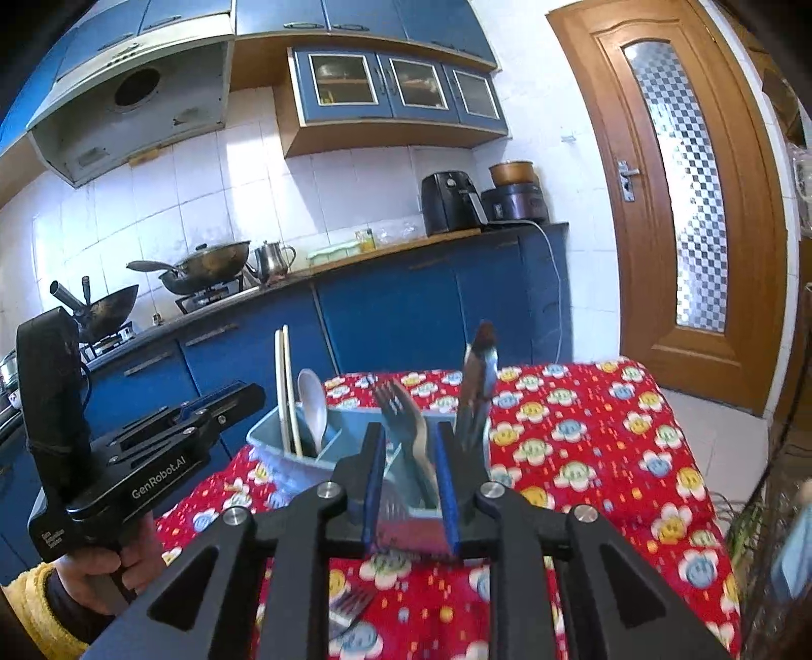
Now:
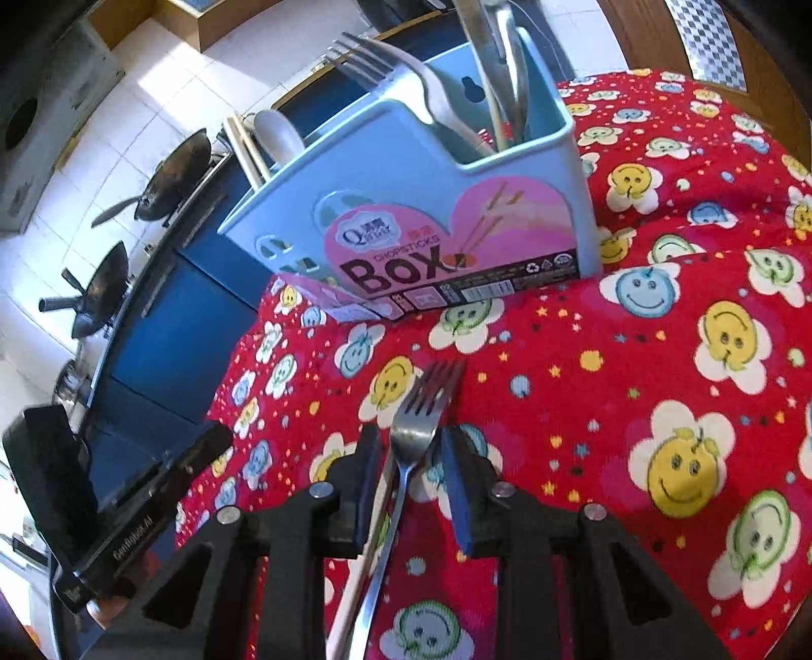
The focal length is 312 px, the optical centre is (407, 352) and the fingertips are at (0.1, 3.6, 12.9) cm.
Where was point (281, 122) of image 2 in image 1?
[318, 395]
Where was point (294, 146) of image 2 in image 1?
[320, 431]
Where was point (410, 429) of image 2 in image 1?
[336, 617]
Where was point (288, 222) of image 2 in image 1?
[291, 475]
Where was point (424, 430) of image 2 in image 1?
[344, 620]
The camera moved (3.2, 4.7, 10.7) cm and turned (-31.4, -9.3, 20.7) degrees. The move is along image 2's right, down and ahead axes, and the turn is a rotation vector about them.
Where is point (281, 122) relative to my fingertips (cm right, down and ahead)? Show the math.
Same point in image 1: (318, 395)
Lens distortion: too large to triangulate
Depth by eye ≈ 13.1 cm
Right of the camera ≈ -7.1 cm
Down from the camera ≈ -13.1 cm
Offset = (right, down, depth) − fingertips = (-7.1, -13.1, 13.1) − (0.1, 3.6, 12.9) = (-7.2, -16.7, 0.2) cm
Would closing now pinch that exact spot? no
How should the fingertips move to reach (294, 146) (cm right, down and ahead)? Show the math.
Same point in image 1: (320, 431)
Lens distortion: too large to triangulate
Depth by eye ≈ 14.3 cm
Right of the camera ≈ -6.5 cm
Down from the camera ≈ -11.9 cm
Offset = (right, down, depth) − fingertips = (-6.5, -11.9, 14.3) − (0.1, 3.6, 12.9) = (-6.6, -15.5, 1.4) cm
Would closing now pinch that exact spot? no
